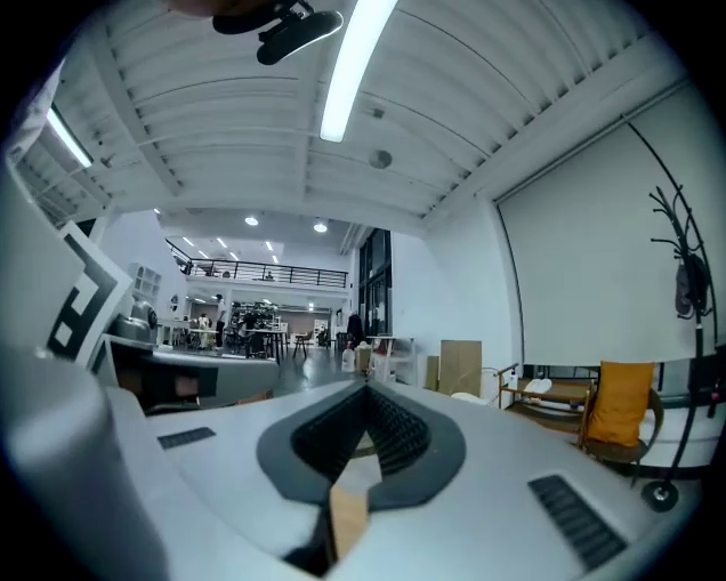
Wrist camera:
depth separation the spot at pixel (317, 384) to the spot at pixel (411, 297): 0.60 m.
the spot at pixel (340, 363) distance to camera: 3.97 m.
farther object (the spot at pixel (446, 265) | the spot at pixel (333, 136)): The spot at pixel (446, 265).
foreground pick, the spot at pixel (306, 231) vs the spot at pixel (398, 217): The spot at pixel (398, 217).
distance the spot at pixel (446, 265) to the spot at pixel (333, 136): 1.98 m.
